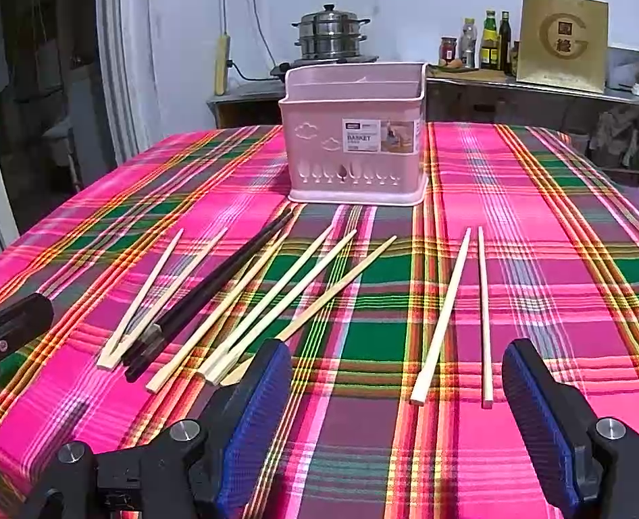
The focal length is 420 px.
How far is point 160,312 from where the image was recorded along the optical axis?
0.986 ft

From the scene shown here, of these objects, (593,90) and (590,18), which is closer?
(590,18)

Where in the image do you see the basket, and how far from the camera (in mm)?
(355, 142), 398 mm

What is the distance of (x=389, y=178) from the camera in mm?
408

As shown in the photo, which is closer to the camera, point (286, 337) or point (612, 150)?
point (286, 337)

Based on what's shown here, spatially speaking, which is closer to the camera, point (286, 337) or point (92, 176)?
point (286, 337)

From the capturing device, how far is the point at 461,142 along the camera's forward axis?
1.982 feet

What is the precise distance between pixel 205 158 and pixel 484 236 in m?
0.476

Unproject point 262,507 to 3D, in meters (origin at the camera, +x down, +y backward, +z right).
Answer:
(0.110, -0.162, -0.030)

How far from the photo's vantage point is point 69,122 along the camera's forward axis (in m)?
2.175

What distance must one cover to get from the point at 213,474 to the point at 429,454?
0.137m

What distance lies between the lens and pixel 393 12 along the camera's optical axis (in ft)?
5.000

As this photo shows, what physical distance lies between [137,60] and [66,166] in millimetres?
1560

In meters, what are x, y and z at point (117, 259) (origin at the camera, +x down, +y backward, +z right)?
(0.002, -0.375, -0.199)

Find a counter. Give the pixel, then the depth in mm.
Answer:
(594, 95), 1009 mm

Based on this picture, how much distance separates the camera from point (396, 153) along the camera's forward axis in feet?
1.284

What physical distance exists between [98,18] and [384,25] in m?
1.171

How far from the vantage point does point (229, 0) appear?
1.425 metres

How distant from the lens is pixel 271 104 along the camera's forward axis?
1.588 meters
